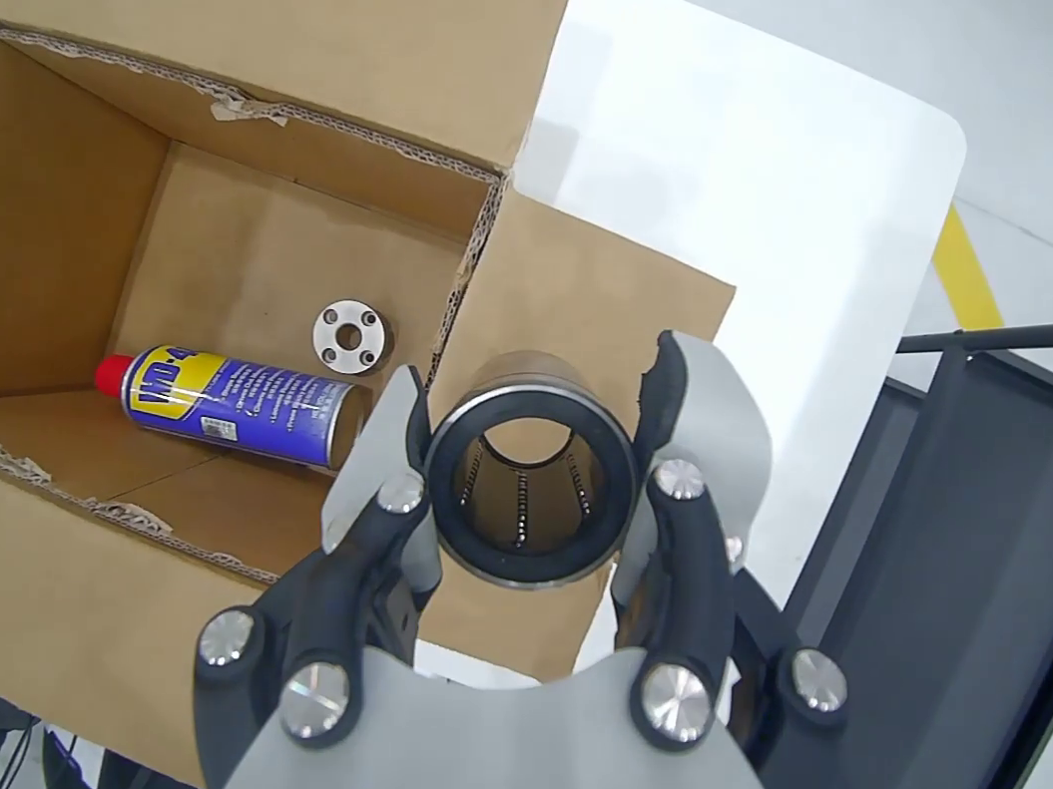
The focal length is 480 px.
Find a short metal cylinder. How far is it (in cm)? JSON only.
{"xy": [495, 502], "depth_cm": 12.8}
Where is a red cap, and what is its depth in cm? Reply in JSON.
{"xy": [109, 378], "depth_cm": 34.2}
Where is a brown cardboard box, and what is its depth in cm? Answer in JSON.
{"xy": [370, 19], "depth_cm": 21.0}
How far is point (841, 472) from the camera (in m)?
0.387
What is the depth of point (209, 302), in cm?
38.5
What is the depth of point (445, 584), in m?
0.239
